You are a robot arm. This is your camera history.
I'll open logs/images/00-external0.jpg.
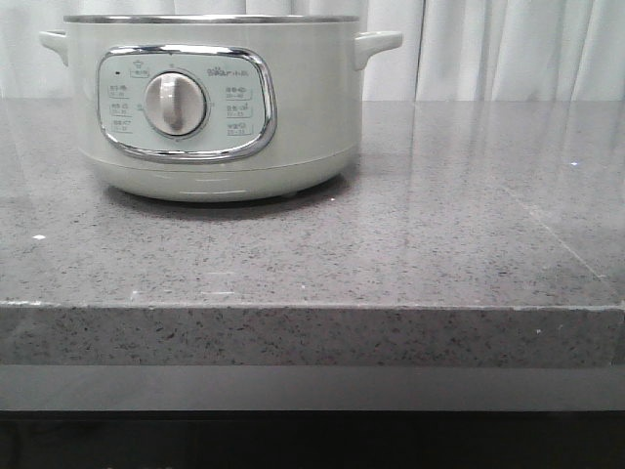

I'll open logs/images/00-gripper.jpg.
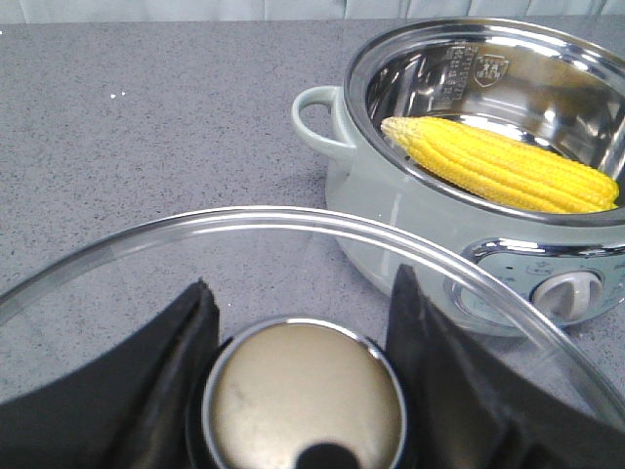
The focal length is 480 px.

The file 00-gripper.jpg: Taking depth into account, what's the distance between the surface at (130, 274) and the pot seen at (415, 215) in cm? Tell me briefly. Straight line: 22.9 cm.
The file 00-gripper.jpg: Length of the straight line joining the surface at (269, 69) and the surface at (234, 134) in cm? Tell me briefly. About 13.9 cm.
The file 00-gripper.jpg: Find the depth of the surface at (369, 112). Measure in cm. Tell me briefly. About 36.0 cm from the camera.
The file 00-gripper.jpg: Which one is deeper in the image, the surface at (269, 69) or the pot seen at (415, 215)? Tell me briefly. the surface at (269, 69)
